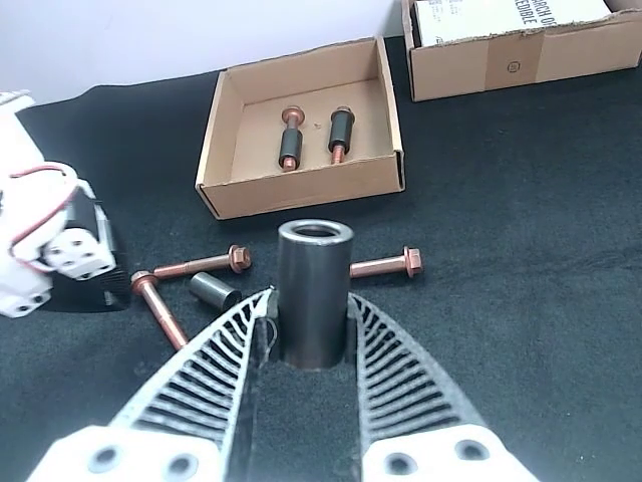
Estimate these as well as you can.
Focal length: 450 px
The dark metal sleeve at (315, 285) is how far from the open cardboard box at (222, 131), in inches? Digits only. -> 12
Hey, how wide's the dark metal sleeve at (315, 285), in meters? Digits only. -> 0.02
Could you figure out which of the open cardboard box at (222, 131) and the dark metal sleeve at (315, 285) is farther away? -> open cardboard box
